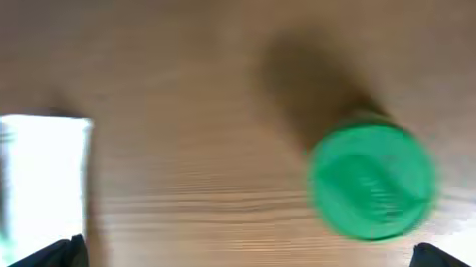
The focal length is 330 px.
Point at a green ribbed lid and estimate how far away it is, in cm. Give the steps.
Position in the image: (373, 181)
Edge pixels: (310, 182), (434, 182)
Size in the image = 434 − 310 = 124 px
Physical size ≈ 6.2 cm
Depth = focal length × physical size / size in the image = 330 × 6.2 / 124 = 16.5 cm
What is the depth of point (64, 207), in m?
0.318
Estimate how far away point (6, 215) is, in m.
0.364
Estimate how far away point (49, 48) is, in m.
0.309
